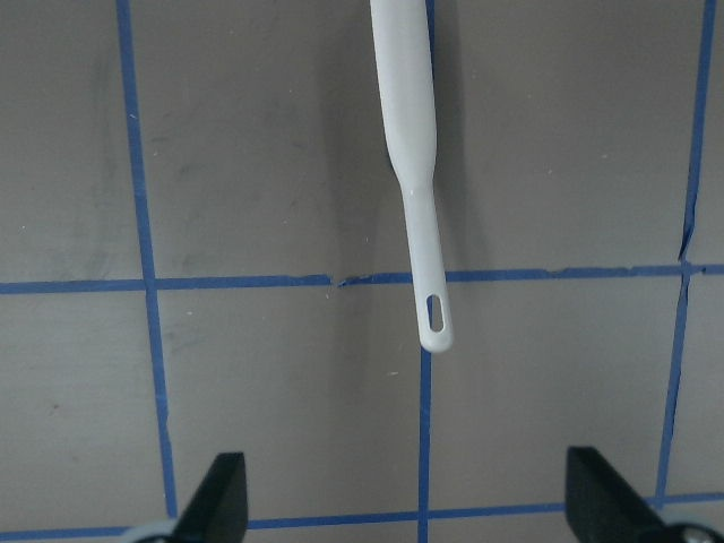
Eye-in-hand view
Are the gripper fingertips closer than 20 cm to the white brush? Nope
